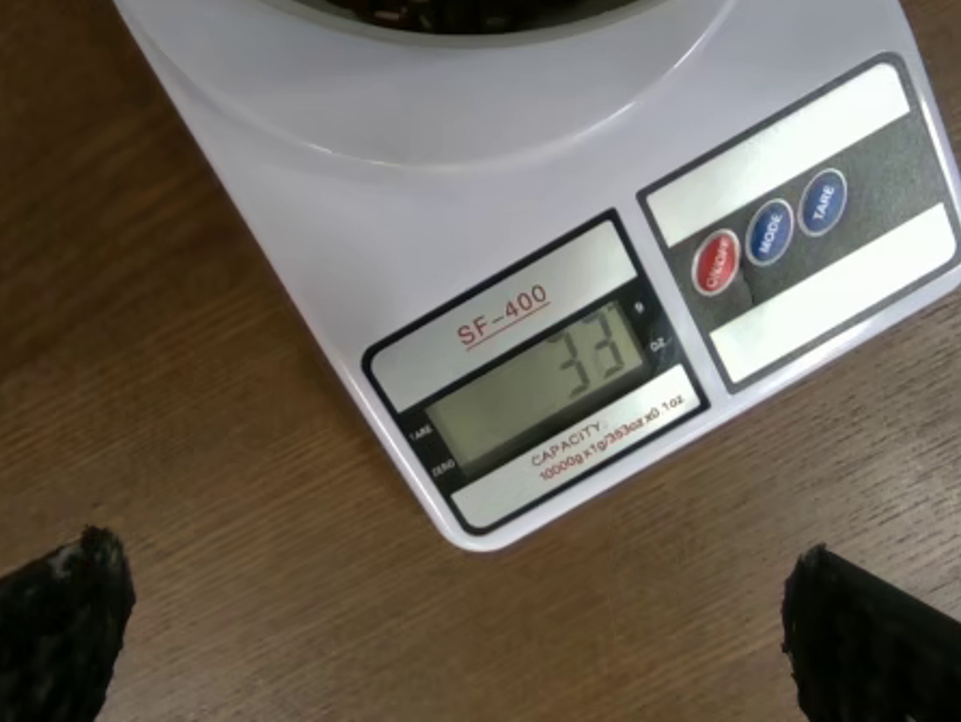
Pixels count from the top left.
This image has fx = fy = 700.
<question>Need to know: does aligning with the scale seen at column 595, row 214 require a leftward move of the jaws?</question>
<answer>no</answer>
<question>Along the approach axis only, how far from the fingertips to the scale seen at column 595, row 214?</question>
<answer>Something like 3.3 inches.</answer>
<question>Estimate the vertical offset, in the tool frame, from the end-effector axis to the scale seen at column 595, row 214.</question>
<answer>It's 1.1 inches up in the gripper's frame.</answer>
